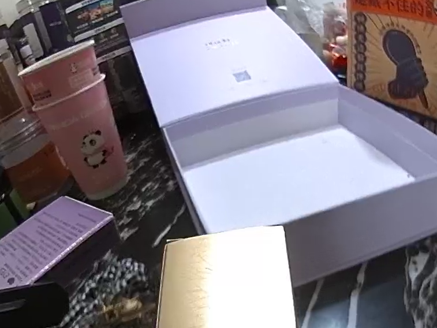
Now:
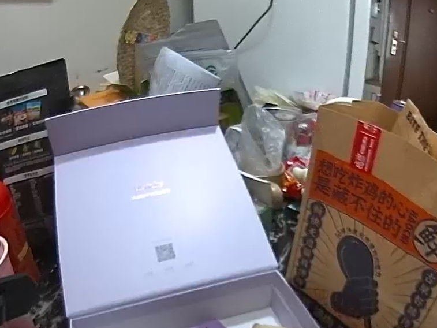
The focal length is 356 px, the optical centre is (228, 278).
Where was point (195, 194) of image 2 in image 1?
[259, 43]
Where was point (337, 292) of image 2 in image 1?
[392, 80]
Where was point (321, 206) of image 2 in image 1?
[362, 15]
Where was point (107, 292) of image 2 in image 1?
[196, 106]
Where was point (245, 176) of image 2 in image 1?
[297, 33]
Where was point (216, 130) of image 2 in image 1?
[266, 8]
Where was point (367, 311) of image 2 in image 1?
[420, 86]
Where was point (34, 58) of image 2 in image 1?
out of view
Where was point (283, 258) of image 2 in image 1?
hidden
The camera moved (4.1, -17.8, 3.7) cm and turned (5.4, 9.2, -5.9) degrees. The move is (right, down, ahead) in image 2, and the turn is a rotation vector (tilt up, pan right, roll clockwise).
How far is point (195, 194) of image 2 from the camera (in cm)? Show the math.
Match in image 1: (259, 43)
Lens distortion: too large to triangulate
Depth: about 39.4 cm
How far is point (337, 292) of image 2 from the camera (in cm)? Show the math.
Match in image 1: (392, 80)
Lens distortion: too large to triangulate
Depth: about 31.7 cm
